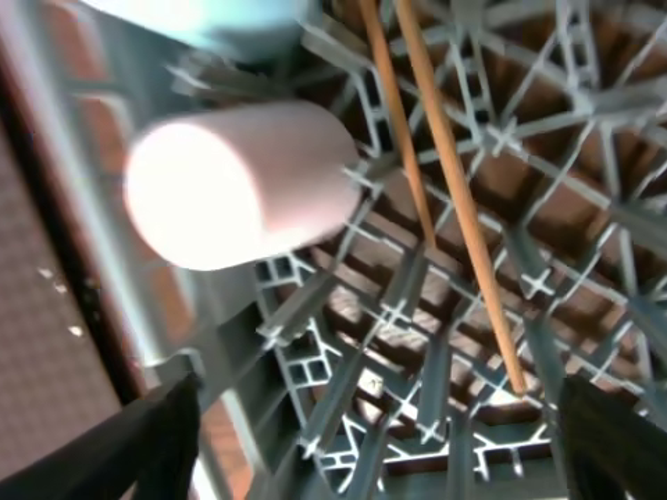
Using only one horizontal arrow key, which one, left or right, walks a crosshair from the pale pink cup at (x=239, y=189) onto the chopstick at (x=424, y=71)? Right.
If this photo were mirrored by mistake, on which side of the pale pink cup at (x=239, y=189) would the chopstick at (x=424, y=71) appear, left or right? Left.
